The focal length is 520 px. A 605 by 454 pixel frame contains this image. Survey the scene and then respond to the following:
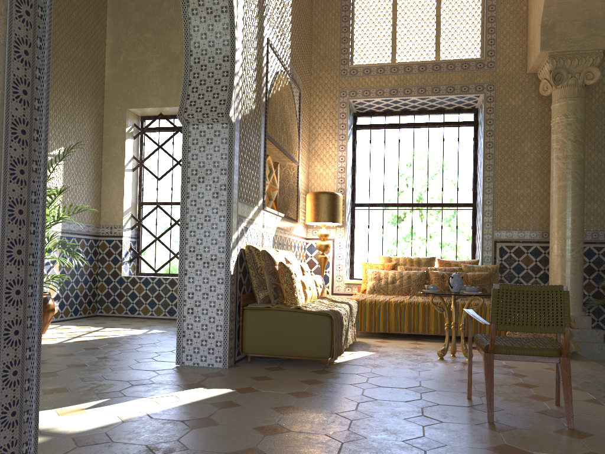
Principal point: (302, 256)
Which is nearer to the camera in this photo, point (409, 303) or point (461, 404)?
point (461, 404)

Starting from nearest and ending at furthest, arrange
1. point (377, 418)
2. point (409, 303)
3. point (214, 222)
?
point (377, 418) → point (214, 222) → point (409, 303)

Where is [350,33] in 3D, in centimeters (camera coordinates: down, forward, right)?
(-487, 1148, 106)

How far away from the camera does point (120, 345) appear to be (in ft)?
27.0

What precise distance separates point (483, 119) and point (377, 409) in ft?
26.0

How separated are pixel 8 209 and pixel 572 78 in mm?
9882

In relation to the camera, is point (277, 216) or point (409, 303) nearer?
point (277, 216)

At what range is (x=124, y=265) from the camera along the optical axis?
12.5m

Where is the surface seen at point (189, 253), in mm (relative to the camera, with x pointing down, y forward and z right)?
(-38, 6720, -1453)

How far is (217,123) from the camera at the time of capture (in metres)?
6.67

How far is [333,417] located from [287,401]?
65cm

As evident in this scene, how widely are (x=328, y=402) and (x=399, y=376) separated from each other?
1.62 metres

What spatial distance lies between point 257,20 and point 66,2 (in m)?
6.01

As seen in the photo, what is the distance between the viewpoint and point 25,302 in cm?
314

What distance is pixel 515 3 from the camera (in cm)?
1075

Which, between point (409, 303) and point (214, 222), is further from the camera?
point (409, 303)

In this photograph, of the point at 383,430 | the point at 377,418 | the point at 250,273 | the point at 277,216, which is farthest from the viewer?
the point at 277,216

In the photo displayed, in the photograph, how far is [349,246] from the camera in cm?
1205

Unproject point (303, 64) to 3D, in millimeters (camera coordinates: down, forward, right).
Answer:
(-3949, 10759, 18)

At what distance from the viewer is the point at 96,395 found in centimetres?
515

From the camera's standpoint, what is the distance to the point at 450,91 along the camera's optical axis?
1097cm

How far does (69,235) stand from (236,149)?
6.34 meters

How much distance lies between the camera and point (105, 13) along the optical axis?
12.6 metres
